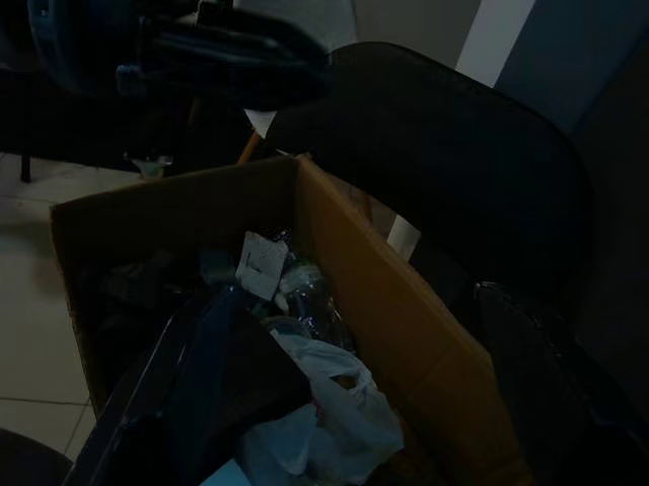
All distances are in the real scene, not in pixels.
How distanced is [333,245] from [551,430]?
45.7 centimetres

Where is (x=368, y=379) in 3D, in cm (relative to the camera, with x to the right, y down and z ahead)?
(4.9, 15.5, 44.3)

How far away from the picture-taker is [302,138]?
22.02 inches

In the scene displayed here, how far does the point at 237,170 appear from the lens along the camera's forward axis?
509mm

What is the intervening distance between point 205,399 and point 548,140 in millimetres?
445

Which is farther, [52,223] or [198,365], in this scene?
[52,223]

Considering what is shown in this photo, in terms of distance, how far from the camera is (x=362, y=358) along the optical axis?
519 mm

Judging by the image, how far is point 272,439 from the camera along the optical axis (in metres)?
0.321

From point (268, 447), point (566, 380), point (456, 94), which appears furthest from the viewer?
point (456, 94)

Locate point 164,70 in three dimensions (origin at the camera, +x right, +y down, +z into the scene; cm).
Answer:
(-6.0, -6.3, 15.6)

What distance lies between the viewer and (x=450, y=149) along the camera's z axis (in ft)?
1.543

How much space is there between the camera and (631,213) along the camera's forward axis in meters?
0.423

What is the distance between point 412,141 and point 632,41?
257mm

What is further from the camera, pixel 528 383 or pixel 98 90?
pixel 98 90

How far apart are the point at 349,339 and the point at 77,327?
11.90 inches

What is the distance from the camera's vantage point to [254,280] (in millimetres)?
537

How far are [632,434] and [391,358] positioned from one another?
1.399ft

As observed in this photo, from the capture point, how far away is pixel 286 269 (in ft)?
1.758

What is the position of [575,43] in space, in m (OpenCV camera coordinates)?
(0.280, -0.214, 0.456)

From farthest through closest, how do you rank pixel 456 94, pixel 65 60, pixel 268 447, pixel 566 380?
pixel 456 94
pixel 268 447
pixel 65 60
pixel 566 380

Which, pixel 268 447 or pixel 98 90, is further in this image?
pixel 268 447

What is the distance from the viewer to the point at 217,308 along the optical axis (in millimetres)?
96

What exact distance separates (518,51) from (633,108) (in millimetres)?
137
